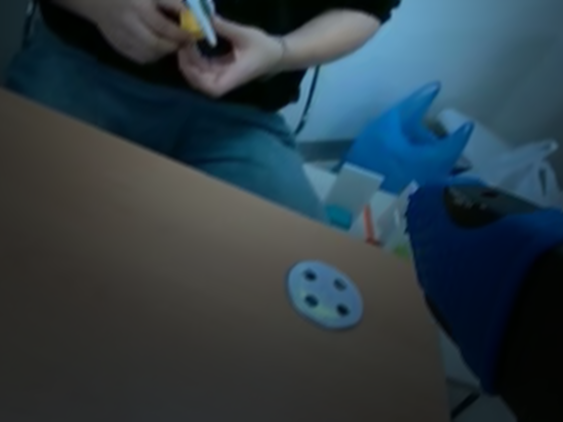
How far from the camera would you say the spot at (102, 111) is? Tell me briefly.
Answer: 0.90 m.
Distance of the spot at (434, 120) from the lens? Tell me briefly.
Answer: About 2.14 m from the camera.
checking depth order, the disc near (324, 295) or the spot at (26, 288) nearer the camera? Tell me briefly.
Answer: The spot at (26, 288) is the nearer one.
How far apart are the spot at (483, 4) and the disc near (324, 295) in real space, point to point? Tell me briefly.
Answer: Best guess: 1.62 m.
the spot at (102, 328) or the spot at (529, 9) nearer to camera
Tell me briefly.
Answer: Pretty sure it's the spot at (102, 328).
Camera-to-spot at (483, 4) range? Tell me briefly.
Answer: About 1.98 m from the camera.
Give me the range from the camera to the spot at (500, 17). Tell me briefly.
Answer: Maybe 2.04 m.
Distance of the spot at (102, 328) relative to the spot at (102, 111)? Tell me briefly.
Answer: About 0.49 m apart.
